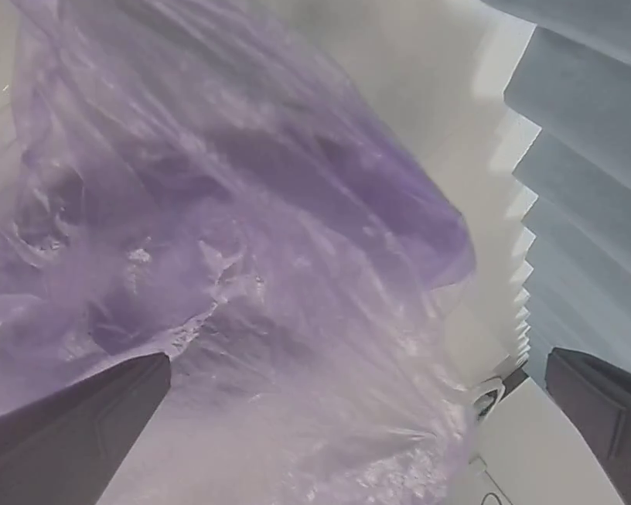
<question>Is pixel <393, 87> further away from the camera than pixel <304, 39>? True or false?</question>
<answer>true</answer>
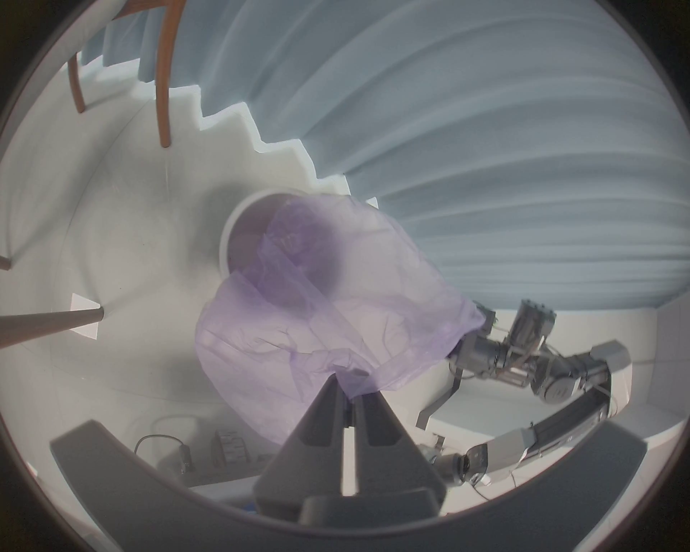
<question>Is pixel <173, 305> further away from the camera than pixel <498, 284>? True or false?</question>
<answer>false</answer>
